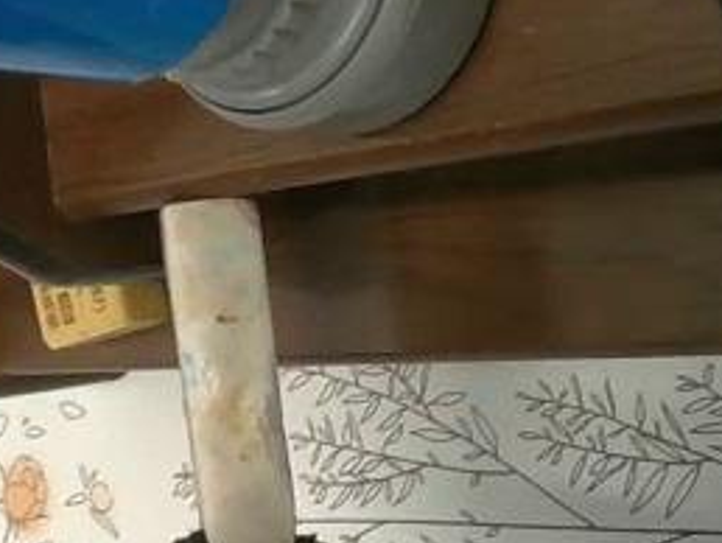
Input: I'm trying to figure out how much farther back the point at <468, 488> is than the point at <491, 57>. Any idea? Tell me briefly.
Output: 9.6 centimetres.
Input: I'm trying to figure out how much farther back the point at <146, 309> is than the point at <493, 130>. Any idea? Tell me briefly.
Output: 6.5 centimetres.
Input: I'm trying to figure out how much farther back the point at <118, 200> is than the point at <488, 118>. Any idea? Tell me briefly.
Output: 2.7 centimetres.
Input: Tell me the distance from the viewpoint to the point at <270, 166>. Tell me briefly.
Output: 12.8 centimetres from the camera.
Input: Kindly provide the distance between the point at <493, 130> and the point at <491, 57>. Tell me briefly.
Output: About 0.7 centimetres apart.
Input: What distance separates the point at <468, 488> from the point at <270, 166>? Tell me briefly.
Output: ~10.3 centimetres
